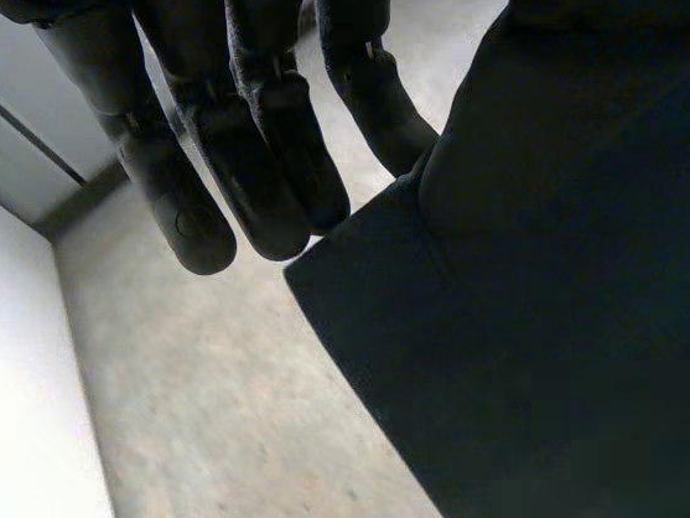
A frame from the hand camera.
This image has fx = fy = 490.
In the depth comparison of the spot at (286, 445) and the spot at (46, 252), the closer one is the spot at (286, 445).
The camera is separated from the spot at (292, 438) by 65 centimetres.
A straight line from the spot at (292, 438) to the spot at (171, 454) would be 21 centimetres long.
